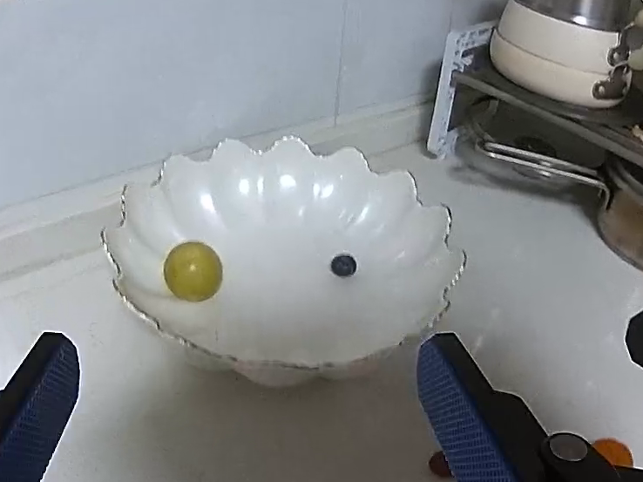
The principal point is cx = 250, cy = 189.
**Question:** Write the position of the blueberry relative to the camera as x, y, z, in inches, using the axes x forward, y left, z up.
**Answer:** (17.7, -3.2, -2.3)

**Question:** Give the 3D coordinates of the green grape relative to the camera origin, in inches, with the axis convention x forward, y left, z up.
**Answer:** (16.2, 1.7, -2.2)

